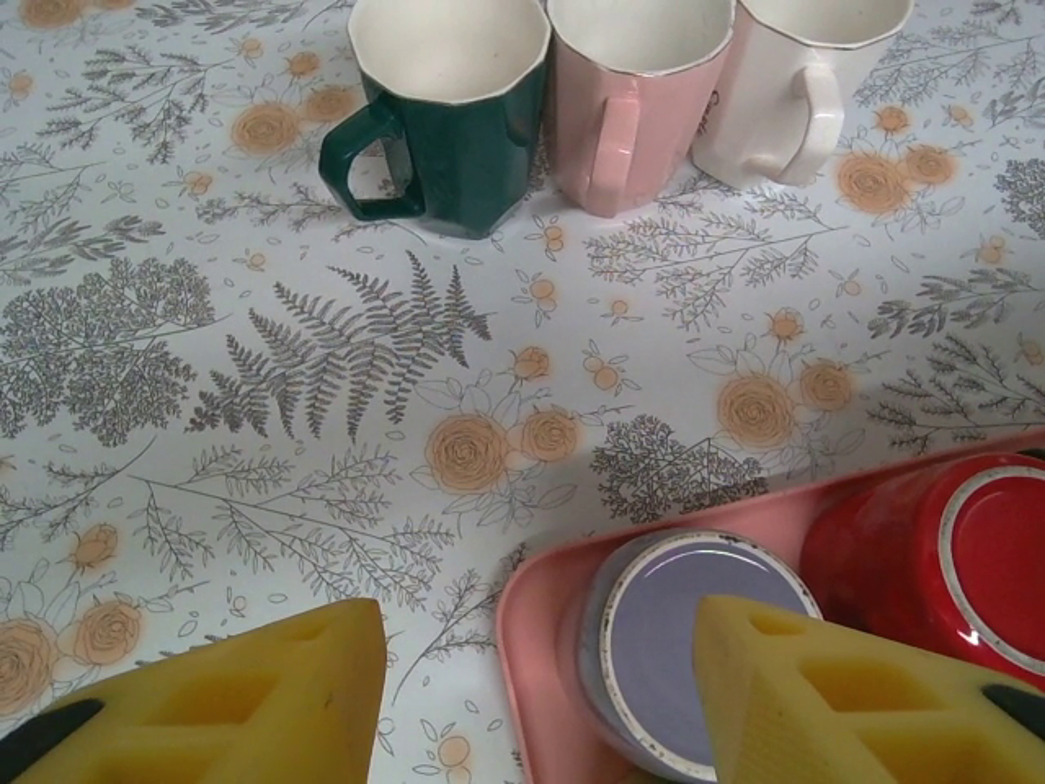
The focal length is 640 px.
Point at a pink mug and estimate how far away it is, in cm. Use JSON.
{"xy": [611, 129], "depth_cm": 26.0}
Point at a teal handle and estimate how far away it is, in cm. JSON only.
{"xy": [376, 121], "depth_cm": 25.8}
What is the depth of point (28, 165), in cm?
36.5
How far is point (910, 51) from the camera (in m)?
0.42
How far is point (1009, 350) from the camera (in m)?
0.34
